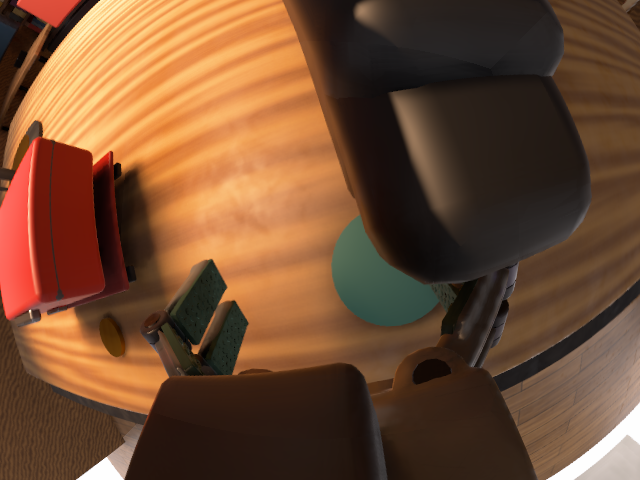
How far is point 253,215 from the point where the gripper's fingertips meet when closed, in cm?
13.3

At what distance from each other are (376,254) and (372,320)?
55 millimetres

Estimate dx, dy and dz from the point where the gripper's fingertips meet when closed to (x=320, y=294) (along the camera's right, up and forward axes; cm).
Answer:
(-0.2, -3.4, 9.8)

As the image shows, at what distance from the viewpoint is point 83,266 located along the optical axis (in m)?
0.174

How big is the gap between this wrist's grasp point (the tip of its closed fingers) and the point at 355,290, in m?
0.074

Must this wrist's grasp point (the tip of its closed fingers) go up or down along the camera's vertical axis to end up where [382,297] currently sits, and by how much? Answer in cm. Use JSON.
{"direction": "down", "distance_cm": 2.9}

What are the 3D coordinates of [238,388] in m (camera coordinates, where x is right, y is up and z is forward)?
(-0.010, -0.019, 0.027)

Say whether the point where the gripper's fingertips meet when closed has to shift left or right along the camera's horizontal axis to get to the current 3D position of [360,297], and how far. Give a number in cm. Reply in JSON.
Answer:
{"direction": "right", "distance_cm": 3.1}

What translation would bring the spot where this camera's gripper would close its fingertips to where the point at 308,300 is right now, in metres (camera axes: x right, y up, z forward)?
(-0.013, -0.040, 0.100)

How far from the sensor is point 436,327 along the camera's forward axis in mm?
216

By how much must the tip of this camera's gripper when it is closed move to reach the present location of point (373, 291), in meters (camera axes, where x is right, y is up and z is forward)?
(0.041, -0.024, 0.063)

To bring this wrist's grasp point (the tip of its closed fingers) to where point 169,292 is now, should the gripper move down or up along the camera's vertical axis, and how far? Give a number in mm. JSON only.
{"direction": "down", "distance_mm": 45}

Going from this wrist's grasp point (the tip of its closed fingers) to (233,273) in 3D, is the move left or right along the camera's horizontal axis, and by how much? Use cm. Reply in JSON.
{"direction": "left", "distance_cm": 9.0}

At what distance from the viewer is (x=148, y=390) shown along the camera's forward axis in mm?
275

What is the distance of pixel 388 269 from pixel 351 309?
0.044 meters

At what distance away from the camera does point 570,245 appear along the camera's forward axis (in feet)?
0.619

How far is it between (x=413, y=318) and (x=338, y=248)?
0.086m

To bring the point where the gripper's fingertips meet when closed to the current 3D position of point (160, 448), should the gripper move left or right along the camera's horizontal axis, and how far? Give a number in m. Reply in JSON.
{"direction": "left", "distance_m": 0.021}

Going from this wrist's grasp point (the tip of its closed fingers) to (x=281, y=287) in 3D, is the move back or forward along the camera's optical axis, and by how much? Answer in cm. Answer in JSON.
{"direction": "forward", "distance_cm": 10.4}

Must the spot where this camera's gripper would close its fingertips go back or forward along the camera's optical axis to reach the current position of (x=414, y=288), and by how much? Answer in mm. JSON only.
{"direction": "forward", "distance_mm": 58}
